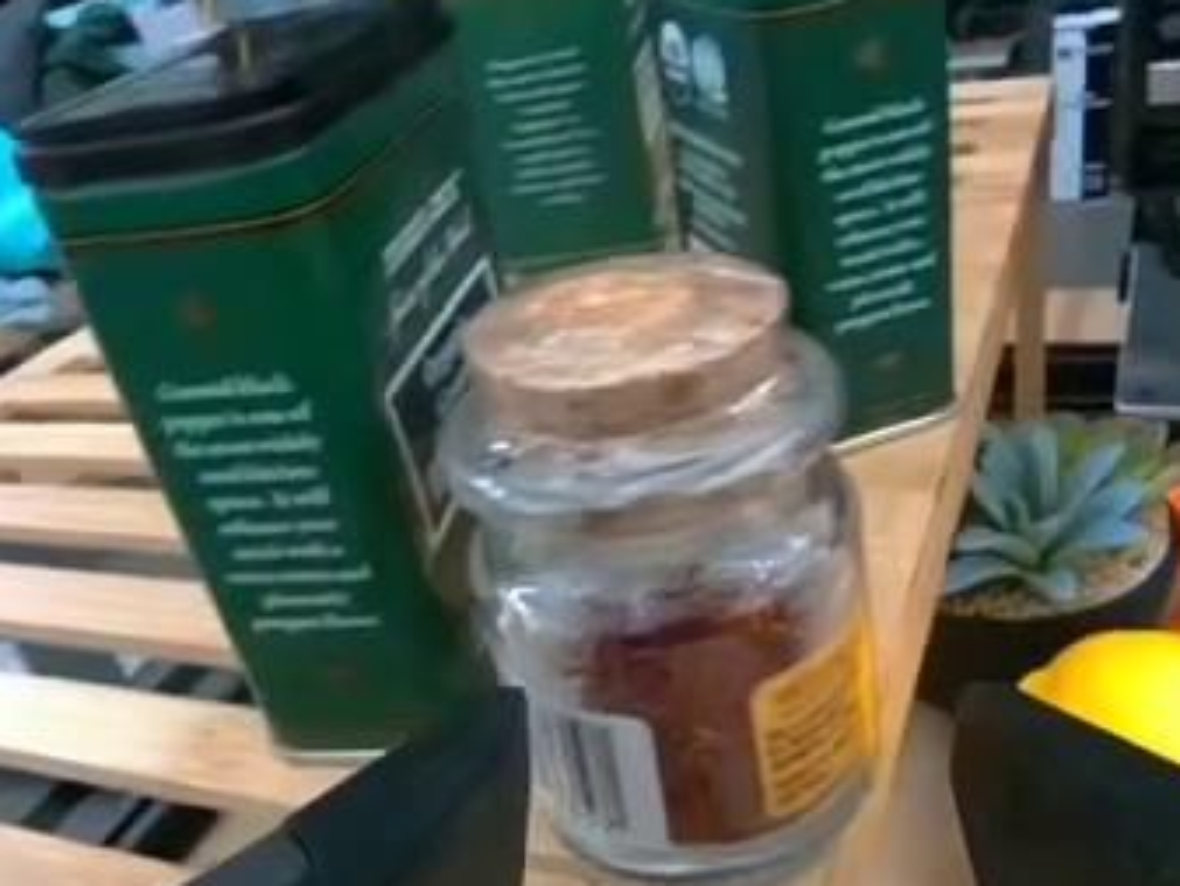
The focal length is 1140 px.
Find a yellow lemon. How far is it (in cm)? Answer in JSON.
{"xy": [1150, 684], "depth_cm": 25.2}
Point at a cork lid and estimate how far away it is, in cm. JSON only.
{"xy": [628, 348], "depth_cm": 10.5}
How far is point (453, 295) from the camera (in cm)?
13.7
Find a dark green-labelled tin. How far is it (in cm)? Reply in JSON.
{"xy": [246, 180], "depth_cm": 10.5}
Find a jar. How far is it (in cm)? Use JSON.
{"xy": [635, 446], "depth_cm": 10.1}
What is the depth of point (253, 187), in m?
0.105
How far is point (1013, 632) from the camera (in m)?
0.321
